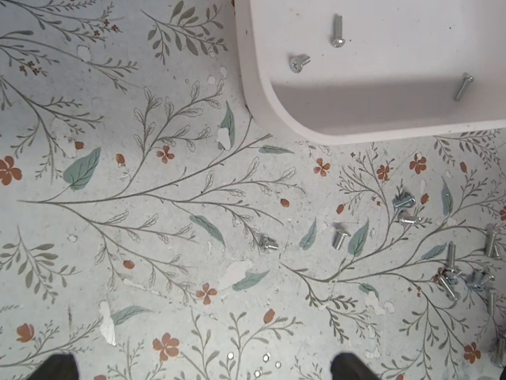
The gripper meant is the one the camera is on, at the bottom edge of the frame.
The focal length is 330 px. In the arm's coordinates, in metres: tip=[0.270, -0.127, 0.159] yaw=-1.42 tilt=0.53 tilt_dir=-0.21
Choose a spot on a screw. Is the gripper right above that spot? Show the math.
Screw: at (338, 41)
Where the gripper would land: (169, 260)
Gap right in the picture ≈ 0.135 m
Gap up in the picture ≈ 0.160 m
Picture right, in the arm's axes = (cos(yaw), sin(yaw)) = (cos(-1.42), sin(-1.42)) = (0.150, -0.989)
Picture up, in the arm's axes = (-sin(yaw), cos(yaw)) = (0.989, 0.150)
Move = gap right × picture right + gap up × picture up = 0.135 × (0.150, -0.989) + 0.160 × (0.989, 0.150) = (0.178, -0.110) m
New position = tip + move = (0.270, -0.127) + (0.178, -0.110) = (0.448, -0.237) m
Distance to move = √(0.178² + (-0.110)²) = 0.209 m
Lined up (within 0.02 m)? 0.209 ≥ 0.02, so no
